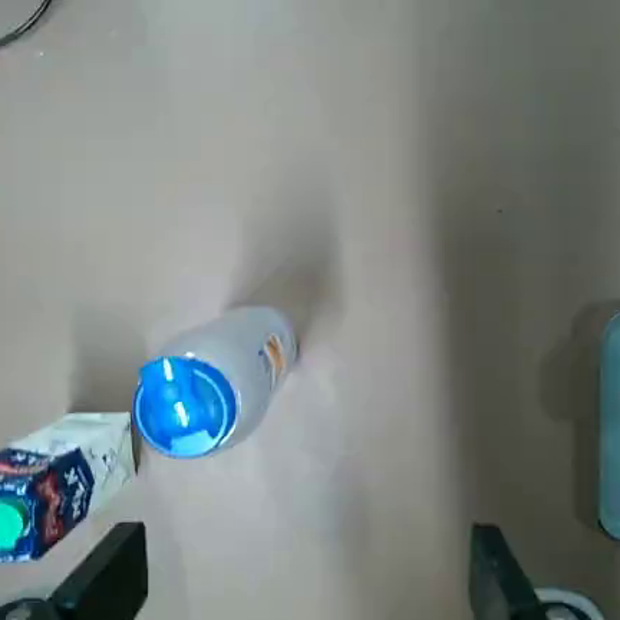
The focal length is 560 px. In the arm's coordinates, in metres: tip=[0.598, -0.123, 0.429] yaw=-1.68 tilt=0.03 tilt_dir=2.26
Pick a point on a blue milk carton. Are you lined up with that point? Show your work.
Blue milk carton: at (9, 508)
Where the gripper would land: (347, 341)
Gap right in the image ~ -0.262 m
Gap up in the image ~ -0.112 m
Image right, in the arm's axes = (cos(yaw), sin(yaw)) = (cos(-1.68), sin(-1.68)) = (-0.109, -0.994)
Image up, in the arm's axes = (-sin(yaw), cos(yaw)) = (0.994, -0.109)
Move = gap right * image right + gap up * image up = -0.262 * (-0.109, -0.994) + (-0.112) * (0.994, -0.109) = (-0.083, 0.273) m
New position = tip + move = (0.598, -0.123) + (-0.083, 0.273) = (0.515, 0.150) m
Length of the move = sqrt((-0.083)**2 + 0.273**2) = 0.285 m
Lined up (within 0.02 m)? 0.285 >= 0.02, so no
